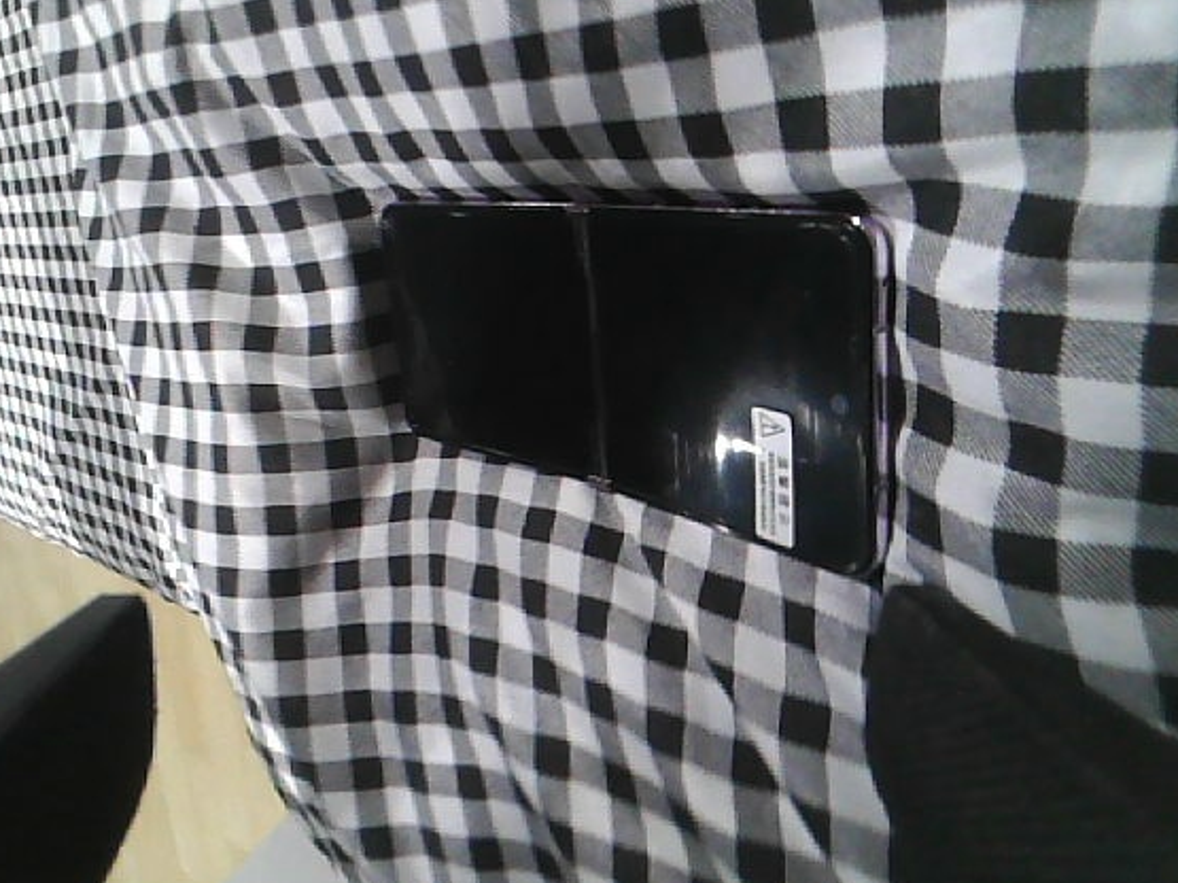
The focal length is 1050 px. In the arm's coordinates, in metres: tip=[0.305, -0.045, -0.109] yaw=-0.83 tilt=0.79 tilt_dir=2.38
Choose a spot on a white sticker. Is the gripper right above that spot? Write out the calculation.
White sticker: pixel (773, 470)
Spot straight below the gripper: (943, 413)
Error right in the picture ≈ -0.034 m
Error up in the picture ≈ -0.026 m
Picture right, in the arm's axes = (cos(yaw), sin(yaw)) = (cos(-0.83), sin(-0.83)) = (0.675, -0.738)
Picture up, in the arm's axes = (-sin(yaw), cos(yaw)) = (0.738, 0.675)
Move = error right * picture right + error up * picture up = -0.034 * (0.675, -0.738) + (-0.026) * (0.738, 0.675) = (-0.042, 0.008) m
Goal = tip + move = (0.305, -0.045) + (-0.042, 0.008) = (0.263, -0.037) m
Length of the move = sqrt((-0.042)^2 + 0.008^2) = 0.043 m
Lined up (within 0.02 m)? 0.043 >= 0.02, so no
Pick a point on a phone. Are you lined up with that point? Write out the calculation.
Phone: pixel (633, 387)
Spot straight below the gripper: (943, 413)
Error right in the picture ≈ -0.077 m
Error up in the picture ≈ -0.022 m, after correcting for the viewing angle (in raw pixels, the point is above the landing spot)
Picture right, in the arm's axes = (cos(yaw), sin(yaw)) = (cos(-0.83), sin(-0.83)) = (0.675, -0.738)
Picture up, in the arm's axes = (-sin(yaw), cos(yaw)) = (0.738, 0.675)
Move = error right * picture right + error up * picture up = -0.077 * (0.675, -0.738) + (-0.022) * (0.738, 0.675) = (-0.068, 0.042) m
Goal = tip + move = (0.305, -0.045) + (-0.068, 0.042) = (0.237, -0.003) m
Length of the move = sqrt((-0.068)^2 + 0.042^2) = 0.080 m
Lined up (within 0.02 m)? 0.080 >= 0.02, so no
